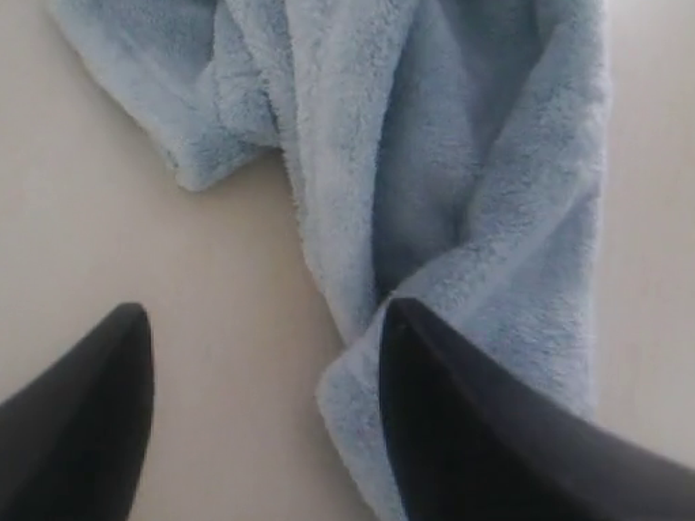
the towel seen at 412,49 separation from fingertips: 0.12 metres
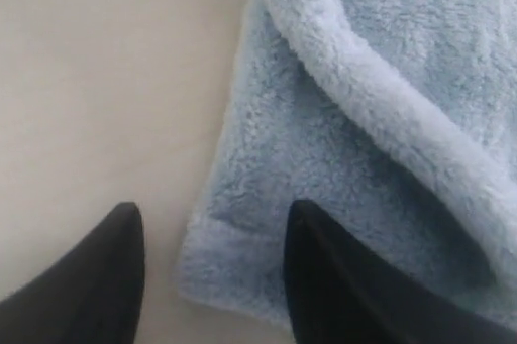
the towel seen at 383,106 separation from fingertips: 0.05 metres
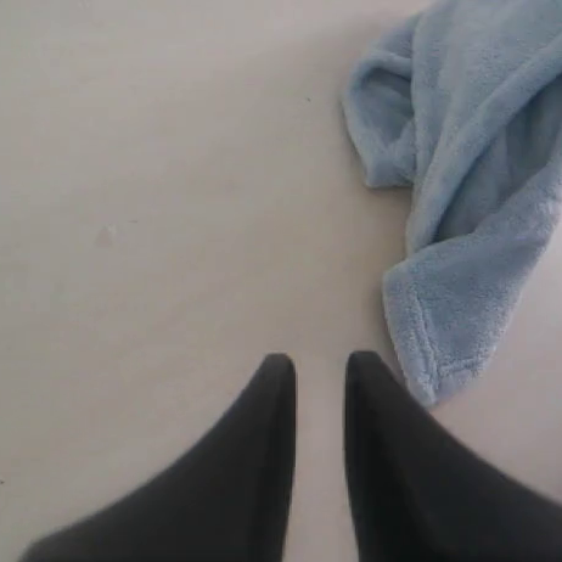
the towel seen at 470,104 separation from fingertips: 0.34 metres
